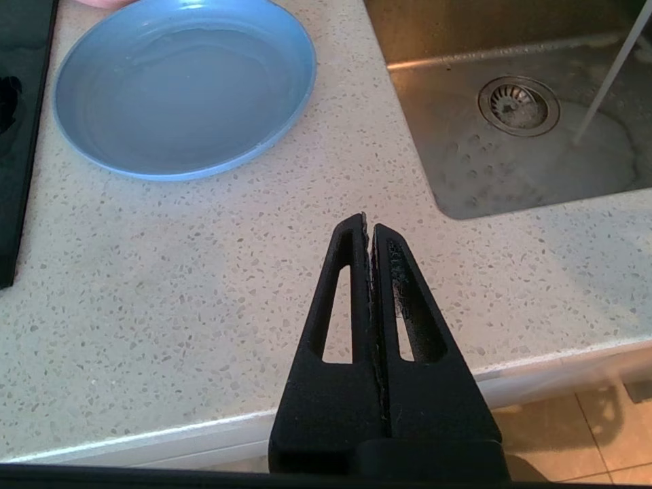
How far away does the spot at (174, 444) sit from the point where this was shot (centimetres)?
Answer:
Looks like 25.4cm.
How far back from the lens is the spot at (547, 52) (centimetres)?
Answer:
66.4cm from the camera.
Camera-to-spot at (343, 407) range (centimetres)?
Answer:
7.7cm, roughly.
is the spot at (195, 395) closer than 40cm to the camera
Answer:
Yes.
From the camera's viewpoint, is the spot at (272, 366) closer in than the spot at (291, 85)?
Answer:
Yes.
